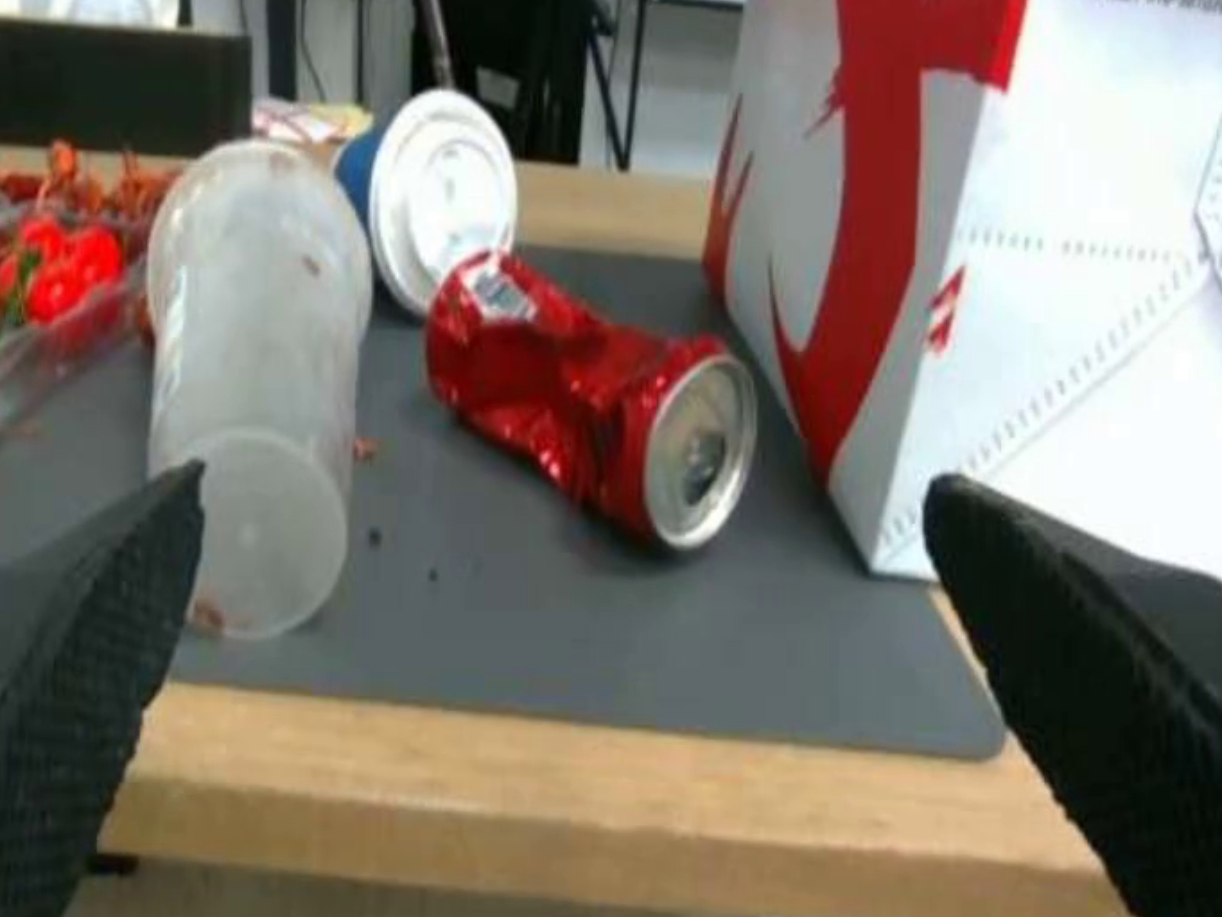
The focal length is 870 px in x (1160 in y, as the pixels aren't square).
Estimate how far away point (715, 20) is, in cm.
267.8
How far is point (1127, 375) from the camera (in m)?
0.29
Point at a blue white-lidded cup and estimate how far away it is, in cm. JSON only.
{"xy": [427, 176], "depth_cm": 47.1}
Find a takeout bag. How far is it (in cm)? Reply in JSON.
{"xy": [1025, 239], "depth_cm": 27.6}
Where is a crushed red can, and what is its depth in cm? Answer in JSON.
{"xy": [637, 422], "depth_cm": 29.9}
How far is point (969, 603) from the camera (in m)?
0.11
